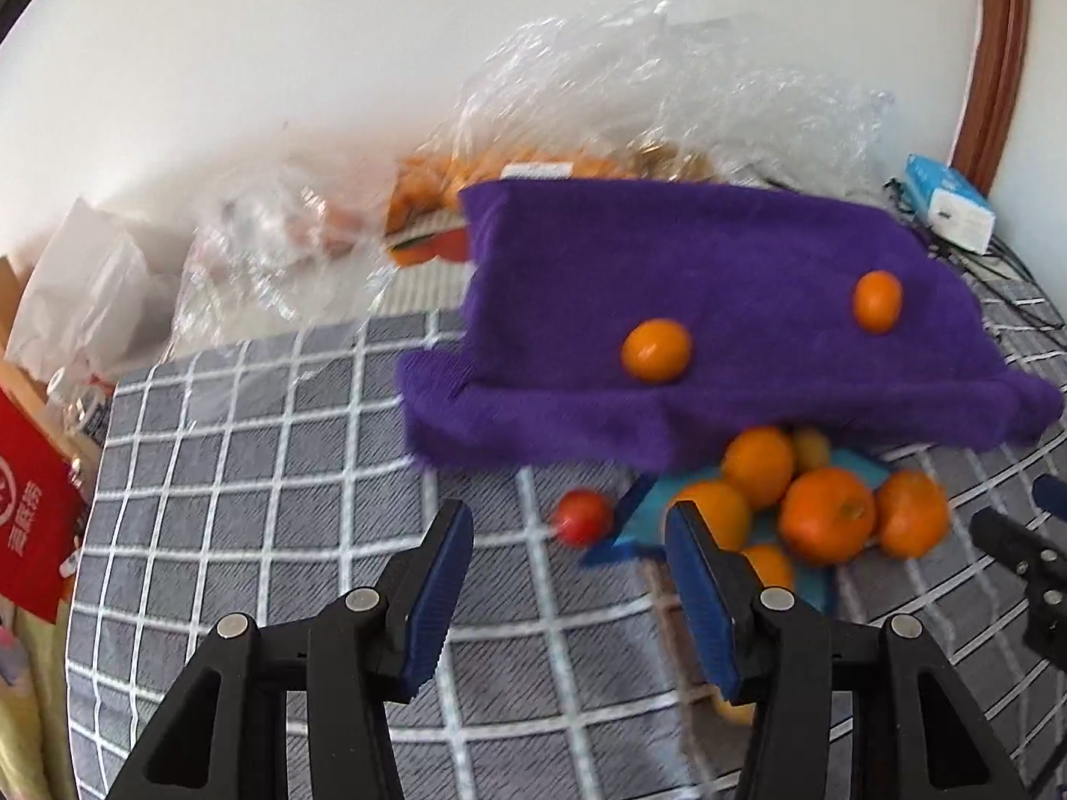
The vertical direction in the picture that takes the small red fruit near (582, 516) to the purple towel near (689, 294) is up.
toward the purple towel near (689, 294), the camera-relative depth direction for the small red fruit near (582, 516): farther
